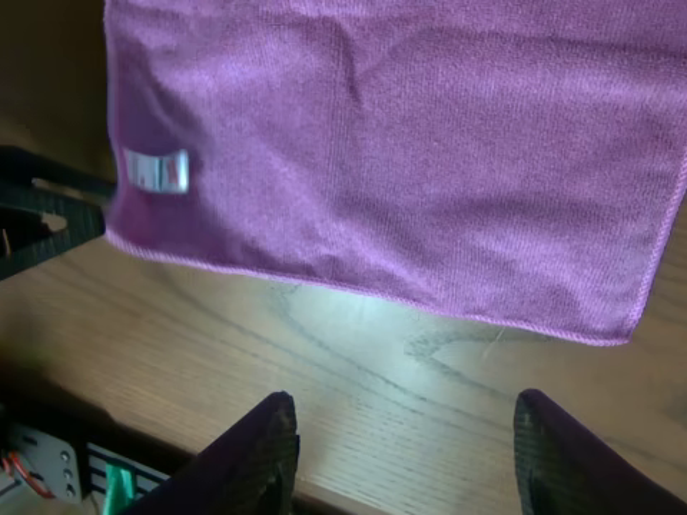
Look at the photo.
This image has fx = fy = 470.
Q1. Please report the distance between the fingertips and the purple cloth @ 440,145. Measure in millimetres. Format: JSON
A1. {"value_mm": 160}

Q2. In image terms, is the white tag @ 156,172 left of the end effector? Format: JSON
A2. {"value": true}

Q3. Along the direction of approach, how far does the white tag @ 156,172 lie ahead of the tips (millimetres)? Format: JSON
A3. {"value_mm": 192}

